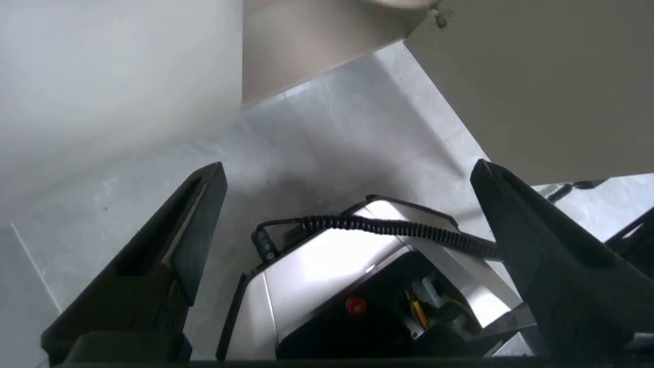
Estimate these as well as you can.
<question>Between the surface at [230, 35] and the surface at [86, 191], how far is it? Tell me briefly.</question>
<answer>A string stretched from the surface at [86, 191] to the surface at [230, 35] would measure 477 mm.</answer>
<question>Between the surface at [585, 31] and the surface at [112, 95], how far is it? Tell me briefly.</question>
<answer>A string stretched from the surface at [112, 95] to the surface at [585, 31] would measure 559 mm.</answer>
<question>Between the surface at [87, 54] and the surface at [2, 141], how far is it? Tell me briefly.</question>
<answer>A string stretched from the surface at [2, 141] to the surface at [87, 54] would measure 126 mm.</answer>
<question>What's the camera's distance to the surface at [86, 191]? Tell me briefly.</question>
<answer>Seen from the camera, the surface at [86, 191] lies at a depth of 601 mm.</answer>
<question>Estimate the camera's range to the surface at [87, 54]. Tell me briefly.</question>
<answer>The z-distance from the camera to the surface at [87, 54] is 231 mm.</answer>
<question>Estimate depth: the surface at [230, 35]. Tell me briefly.</question>
<answer>The depth of the surface at [230, 35] is 311 mm.</answer>
